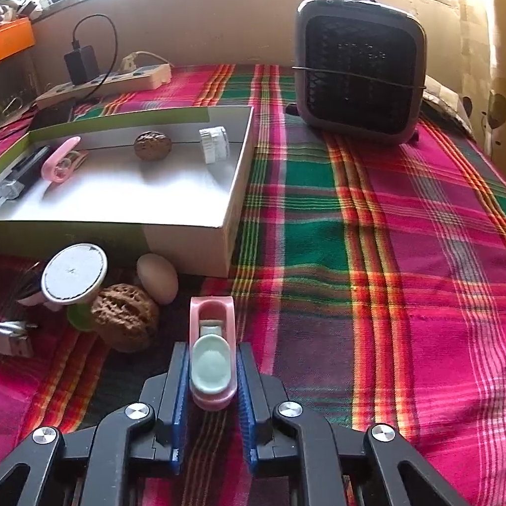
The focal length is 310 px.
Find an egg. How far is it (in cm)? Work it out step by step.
Pixel: (157, 276)
Edges: (138, 259), (176, 295)
Size in pixels = √((176 - 138)² + (295 - 259)²) = 52 px
Physical size ≈ 2.4 cm
Distance = focal length × physical size / size in pixels = 310 × 2.4 / 52 = 14.3 cm
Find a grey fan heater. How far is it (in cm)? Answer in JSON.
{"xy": [360, 71], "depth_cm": 18.4}
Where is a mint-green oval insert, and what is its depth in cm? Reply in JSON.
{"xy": [211, 363], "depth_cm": 10.7}
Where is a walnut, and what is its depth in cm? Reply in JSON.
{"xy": [124, 316], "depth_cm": 11.9}
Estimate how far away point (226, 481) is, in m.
0.094
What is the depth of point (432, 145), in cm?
23.6
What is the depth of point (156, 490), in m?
0.094
